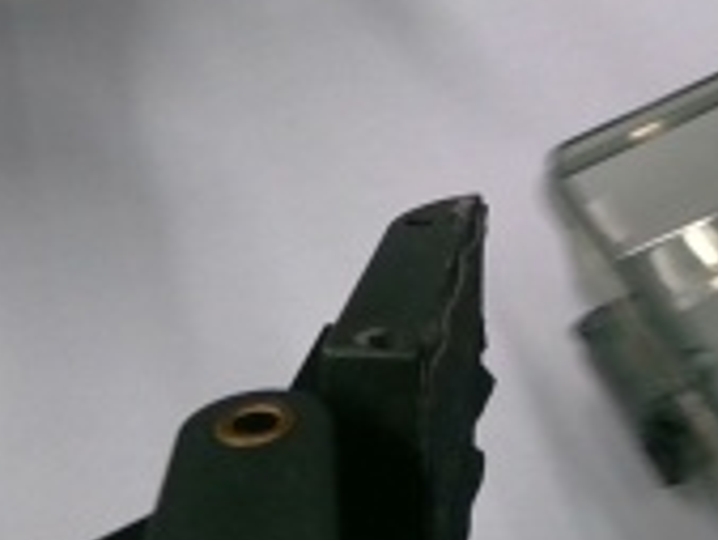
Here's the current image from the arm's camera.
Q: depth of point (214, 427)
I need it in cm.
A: 7.1 cm.
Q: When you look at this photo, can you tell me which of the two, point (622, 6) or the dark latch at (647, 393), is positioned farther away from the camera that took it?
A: Point (622, 6).
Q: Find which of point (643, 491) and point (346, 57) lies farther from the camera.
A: Point (346, 57).
